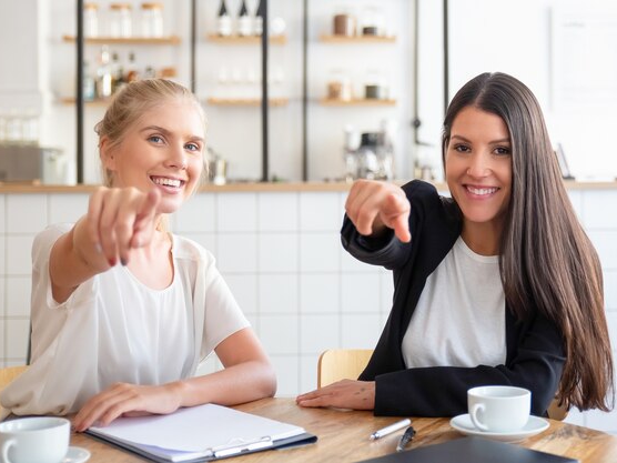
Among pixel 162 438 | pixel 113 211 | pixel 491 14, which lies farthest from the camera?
pixel 491 14

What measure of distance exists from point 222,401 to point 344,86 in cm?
448

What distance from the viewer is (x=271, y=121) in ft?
19.1

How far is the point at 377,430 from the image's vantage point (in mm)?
1216

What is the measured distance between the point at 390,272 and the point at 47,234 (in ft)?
6.27

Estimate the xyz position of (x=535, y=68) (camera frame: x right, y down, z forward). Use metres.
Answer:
(1.41, -1.01, 5.66)

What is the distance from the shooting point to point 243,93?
5836mm

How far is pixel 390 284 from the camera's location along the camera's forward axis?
3.21 meters

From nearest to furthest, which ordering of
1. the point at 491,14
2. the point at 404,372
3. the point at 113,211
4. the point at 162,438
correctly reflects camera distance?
1. the point at 113,211
2. the point at 162,438
3. the point at 404,372
4. the point at 491,14

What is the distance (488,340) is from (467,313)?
0.19 feet

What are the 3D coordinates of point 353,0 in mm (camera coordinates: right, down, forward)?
(287, -1474, 5826)

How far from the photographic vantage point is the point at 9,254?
3.14m

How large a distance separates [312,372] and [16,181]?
238 centimetres

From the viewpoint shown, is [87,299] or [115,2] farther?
[115,2]

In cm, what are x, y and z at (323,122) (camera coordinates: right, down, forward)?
(10, -70, 584)

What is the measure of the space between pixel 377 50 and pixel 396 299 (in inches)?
177

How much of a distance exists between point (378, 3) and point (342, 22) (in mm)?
359

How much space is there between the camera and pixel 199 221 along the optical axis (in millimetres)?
3187

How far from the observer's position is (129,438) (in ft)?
3.74

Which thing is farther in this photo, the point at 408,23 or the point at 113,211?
the point at 408,23

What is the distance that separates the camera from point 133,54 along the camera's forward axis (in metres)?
5.73

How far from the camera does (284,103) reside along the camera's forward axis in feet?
19.0
